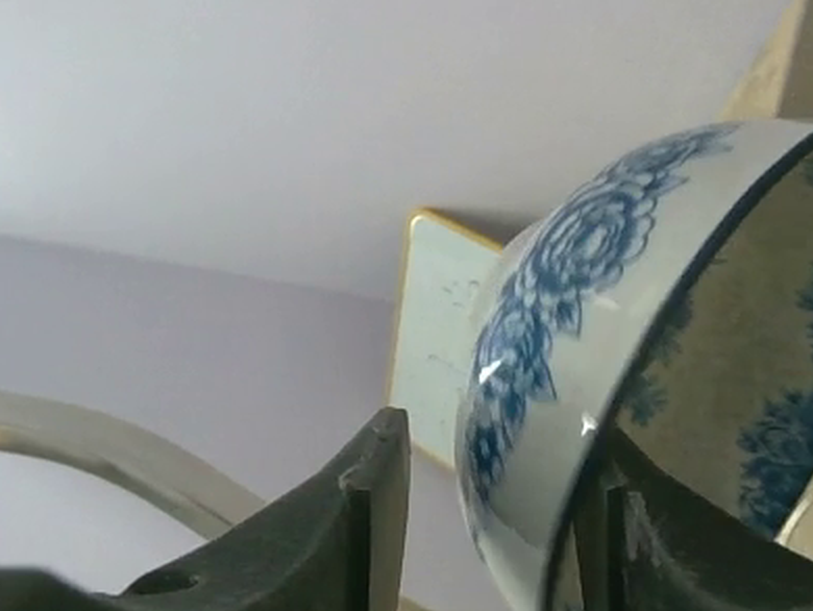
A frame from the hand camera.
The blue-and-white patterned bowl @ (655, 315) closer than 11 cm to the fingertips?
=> yes
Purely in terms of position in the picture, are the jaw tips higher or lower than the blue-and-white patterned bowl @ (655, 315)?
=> lower
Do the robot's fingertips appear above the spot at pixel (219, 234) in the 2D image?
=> no
